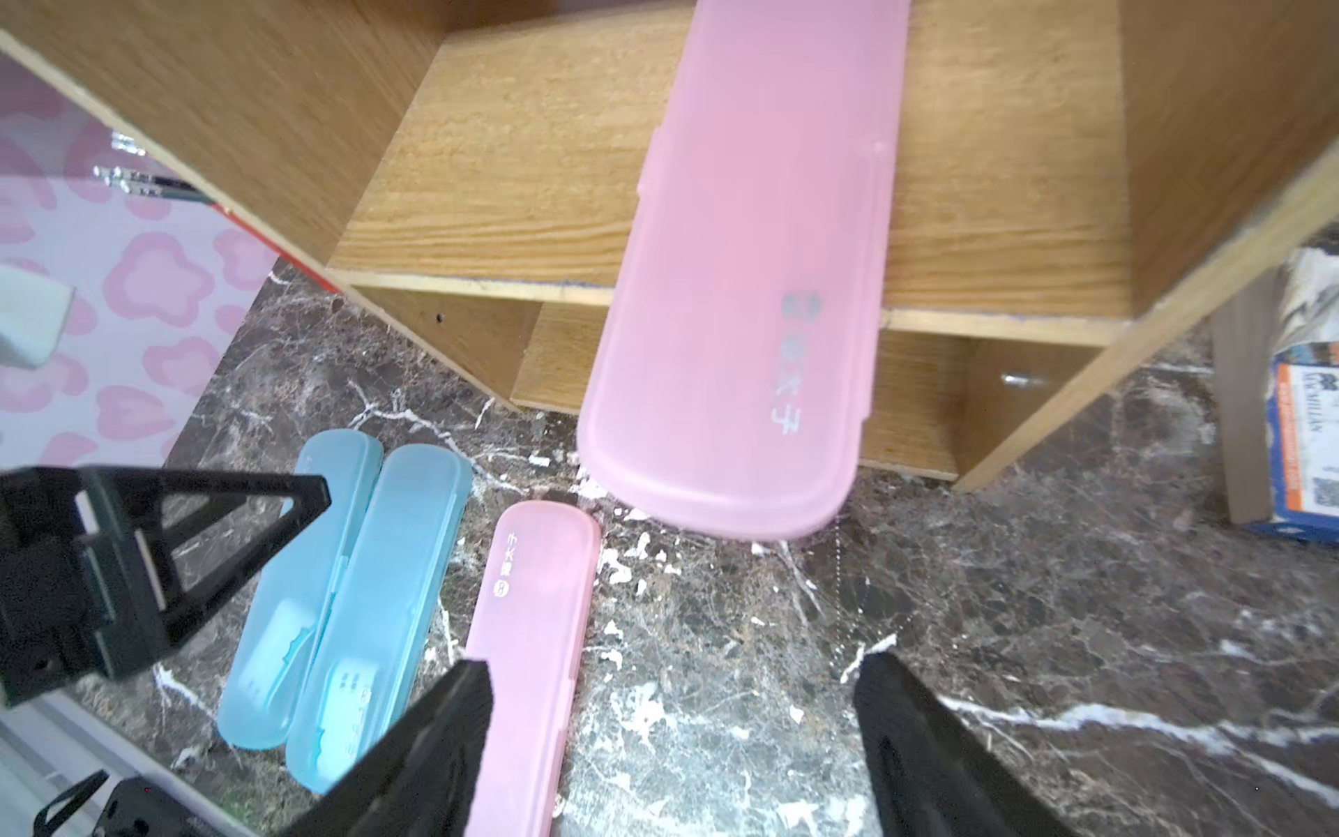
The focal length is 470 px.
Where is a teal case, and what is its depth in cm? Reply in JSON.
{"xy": [360, 681], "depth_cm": 31.5}
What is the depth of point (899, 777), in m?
0.08
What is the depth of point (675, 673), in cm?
28.0
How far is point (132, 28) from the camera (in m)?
0.15
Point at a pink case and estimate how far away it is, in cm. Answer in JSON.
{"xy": [732, 379], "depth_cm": 12.2}
